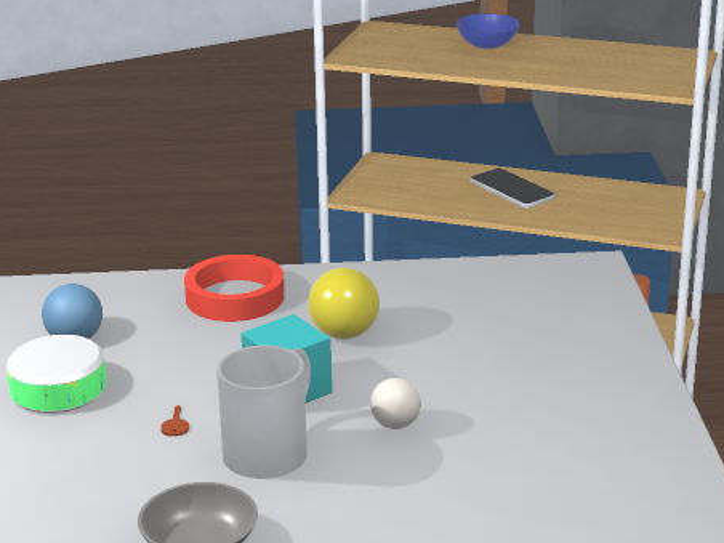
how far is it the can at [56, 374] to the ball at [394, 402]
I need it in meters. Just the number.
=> 0.29
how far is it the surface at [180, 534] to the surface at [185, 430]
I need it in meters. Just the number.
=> 0.15
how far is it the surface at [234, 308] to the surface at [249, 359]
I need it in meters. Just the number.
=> 0.21
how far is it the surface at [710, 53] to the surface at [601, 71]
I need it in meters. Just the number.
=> 0.20
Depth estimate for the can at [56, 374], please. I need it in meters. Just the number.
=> 1.35
